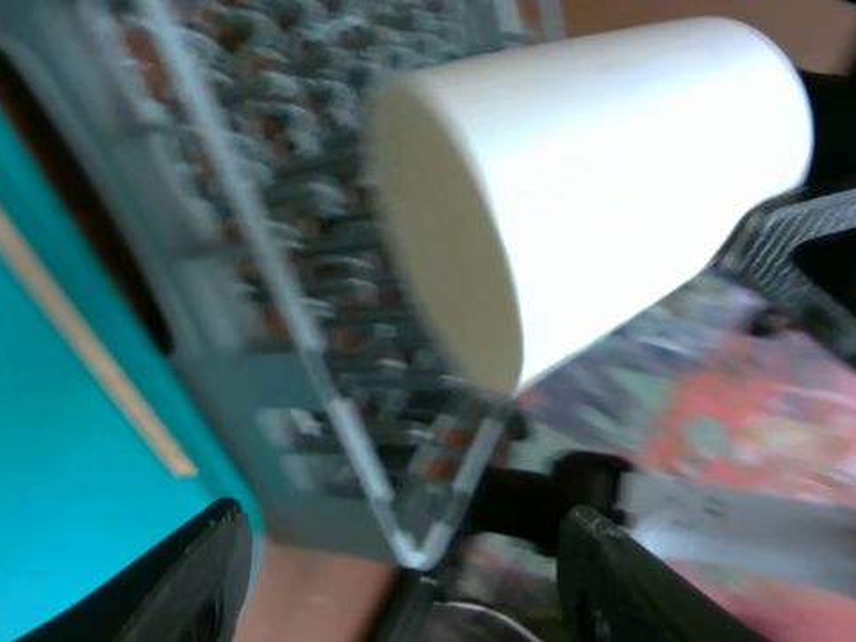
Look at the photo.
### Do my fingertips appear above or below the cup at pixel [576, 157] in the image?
Below

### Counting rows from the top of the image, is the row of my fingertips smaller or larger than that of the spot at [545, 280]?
Larger

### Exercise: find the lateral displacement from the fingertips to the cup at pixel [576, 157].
Right by 3.5 centimeters

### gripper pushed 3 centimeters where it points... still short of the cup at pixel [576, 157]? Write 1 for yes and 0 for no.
1

